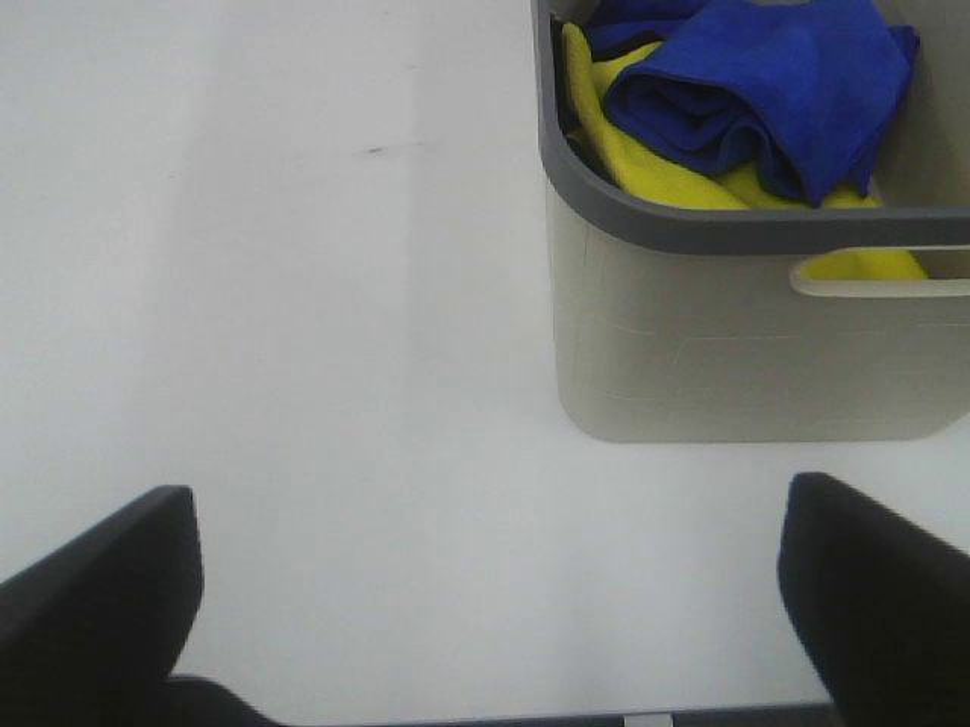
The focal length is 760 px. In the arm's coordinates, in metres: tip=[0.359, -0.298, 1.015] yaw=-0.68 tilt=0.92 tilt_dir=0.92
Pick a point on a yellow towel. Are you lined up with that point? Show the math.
Yellow towel: at (666, 176)
Where the gripper would land if it went straight down: (494, 714)
Error right in the picture: about 0.094 m
Error up in the picture: about 0.243 m
Picture right, in the arm's axes = (cos(yaw), sin(yaw)) = (cos(-0.68), sin(-0.68)) = (0.778, -0.629)
Picture up, in the arm's axes = (-sin(yaw), cos(yaw)) = (0.629, 0.778)
Move = error right * picture right + error up * picture up = 0.094 * (0.778, -0.629) + 0.243 * (0.629, 0.778) = (0.226, 0.130) m
Target = tip + move = (0.359, -0.298) + (0.226, 0.130) = (0.585, -0.168) m
Distance to move = sqrt(0.226^2 + 0.130^2) = 0.261 m
Lined up (within 0.02 m)? 0.261 >= 0.02, so no
